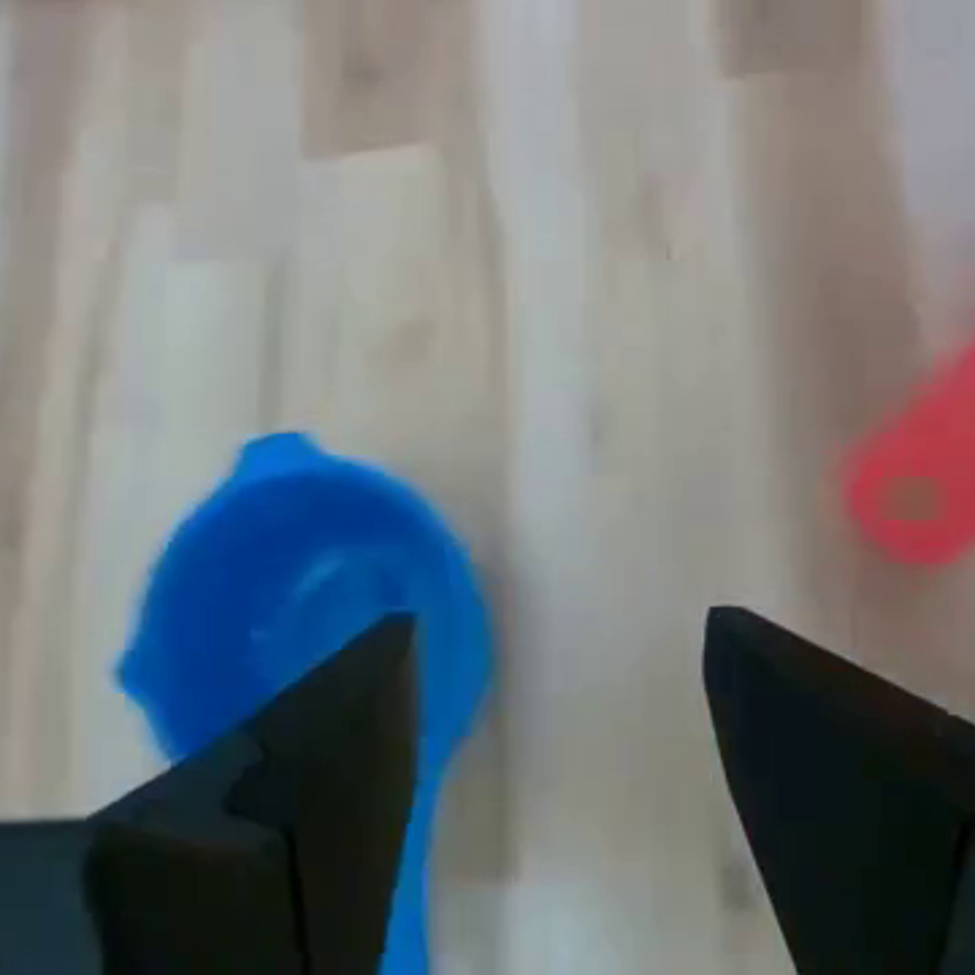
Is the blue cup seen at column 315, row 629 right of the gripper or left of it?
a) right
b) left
b) left
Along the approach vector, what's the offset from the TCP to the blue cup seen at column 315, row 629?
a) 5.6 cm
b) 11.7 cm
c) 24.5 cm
b) 11.7 cm
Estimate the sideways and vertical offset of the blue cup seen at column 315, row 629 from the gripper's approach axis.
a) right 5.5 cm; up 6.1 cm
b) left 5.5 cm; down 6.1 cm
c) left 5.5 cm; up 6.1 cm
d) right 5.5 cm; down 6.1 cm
b) left 5.5 cm; down 6.1 cm
